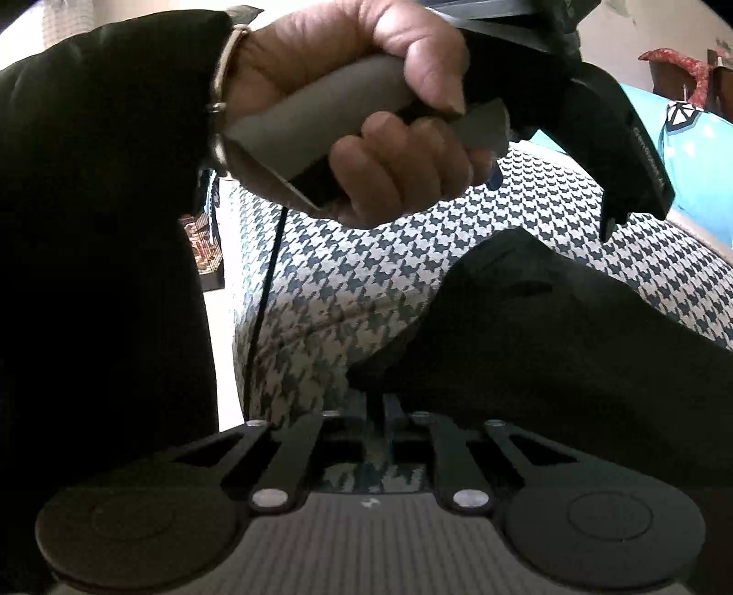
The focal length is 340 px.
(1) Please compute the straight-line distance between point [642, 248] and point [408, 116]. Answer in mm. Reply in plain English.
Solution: approx 302 mm
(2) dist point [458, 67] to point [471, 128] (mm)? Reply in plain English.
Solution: approx 35 mm
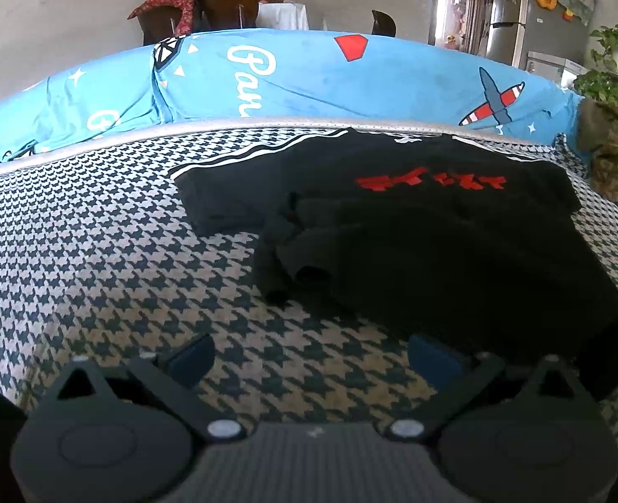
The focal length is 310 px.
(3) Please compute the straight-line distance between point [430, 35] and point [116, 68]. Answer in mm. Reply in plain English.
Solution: approx 4156 mm
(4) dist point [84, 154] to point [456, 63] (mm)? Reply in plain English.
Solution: approx 709 mm
